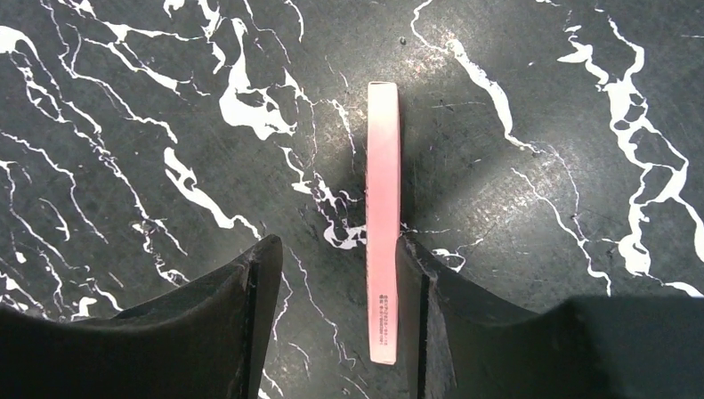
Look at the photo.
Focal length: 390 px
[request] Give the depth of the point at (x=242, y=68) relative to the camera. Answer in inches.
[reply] I'd estimate 7.3in.
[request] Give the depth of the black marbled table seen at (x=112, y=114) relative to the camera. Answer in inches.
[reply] I'd estimate 7.9in.
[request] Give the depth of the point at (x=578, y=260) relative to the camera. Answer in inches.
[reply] I'd estimate 7.1in.
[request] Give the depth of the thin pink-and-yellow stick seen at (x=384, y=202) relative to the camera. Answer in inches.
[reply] I'd estimate 6.4in.
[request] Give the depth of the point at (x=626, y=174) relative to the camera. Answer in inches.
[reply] I'd estimate 6.6in.
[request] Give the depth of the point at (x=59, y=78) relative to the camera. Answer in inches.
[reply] I'd estimate 7.9in.
